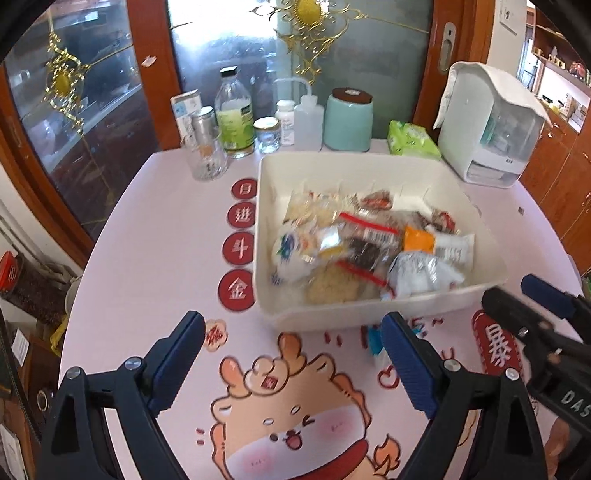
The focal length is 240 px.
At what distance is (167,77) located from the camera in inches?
15.54

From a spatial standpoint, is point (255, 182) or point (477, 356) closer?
point (477, 356)

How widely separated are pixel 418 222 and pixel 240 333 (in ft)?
0.936

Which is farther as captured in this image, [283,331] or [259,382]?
[283,331]

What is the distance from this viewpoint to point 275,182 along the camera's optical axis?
1.239ft

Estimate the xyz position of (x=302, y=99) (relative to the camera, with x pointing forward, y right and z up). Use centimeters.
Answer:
(42.1, 1.6, 28.2)

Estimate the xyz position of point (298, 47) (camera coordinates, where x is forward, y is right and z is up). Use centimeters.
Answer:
(40.2, 0.9, 42.4)

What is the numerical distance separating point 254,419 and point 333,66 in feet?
2.152

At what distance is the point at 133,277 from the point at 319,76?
559 millimetres

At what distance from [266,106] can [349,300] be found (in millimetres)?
477

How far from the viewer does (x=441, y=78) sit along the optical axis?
0.424 meters

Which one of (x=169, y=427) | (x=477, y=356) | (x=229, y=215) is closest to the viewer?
(x=169, y=427)

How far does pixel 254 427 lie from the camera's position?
194 mm

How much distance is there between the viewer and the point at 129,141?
4.450 feet

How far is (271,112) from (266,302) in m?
0.470

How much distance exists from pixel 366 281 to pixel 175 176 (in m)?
0.438

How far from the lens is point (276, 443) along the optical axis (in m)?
0.184

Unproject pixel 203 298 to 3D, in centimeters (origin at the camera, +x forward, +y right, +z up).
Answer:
(29.1, -12.1, -7.6)

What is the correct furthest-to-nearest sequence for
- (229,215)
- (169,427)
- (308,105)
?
(308,105), (229,215), (169,427)

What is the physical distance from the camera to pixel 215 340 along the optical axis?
0.256m

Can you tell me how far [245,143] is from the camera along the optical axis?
1.545 feet

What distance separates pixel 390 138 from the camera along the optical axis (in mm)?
504

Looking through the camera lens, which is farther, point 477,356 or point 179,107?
point 179,107
